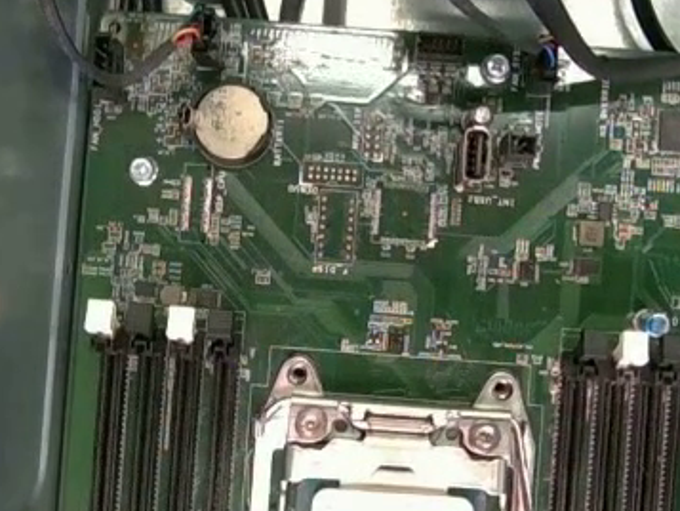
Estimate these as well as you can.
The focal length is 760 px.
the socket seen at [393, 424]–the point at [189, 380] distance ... 6 cm
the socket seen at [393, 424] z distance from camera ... 20 cm
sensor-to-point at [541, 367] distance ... 20 cm
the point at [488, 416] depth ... 20 cm
